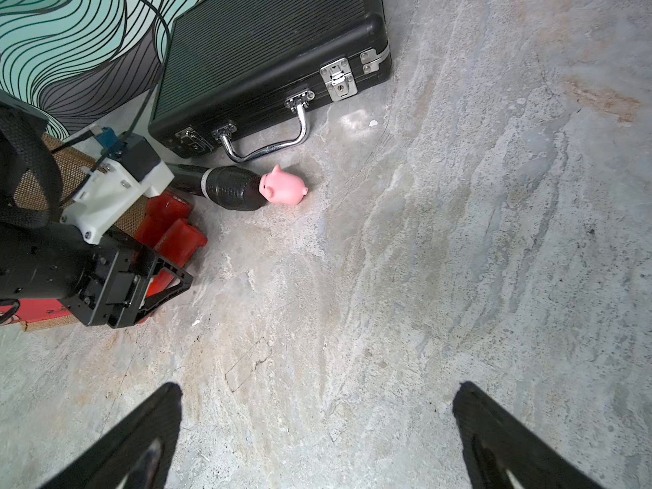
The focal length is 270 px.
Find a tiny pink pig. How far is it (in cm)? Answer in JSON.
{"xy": [284, 189], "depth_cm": 27.0}
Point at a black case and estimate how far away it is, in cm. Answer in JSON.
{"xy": [251, 51], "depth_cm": 30.3}
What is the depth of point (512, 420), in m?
0.075
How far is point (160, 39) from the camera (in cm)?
48.8
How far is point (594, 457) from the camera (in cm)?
15.2
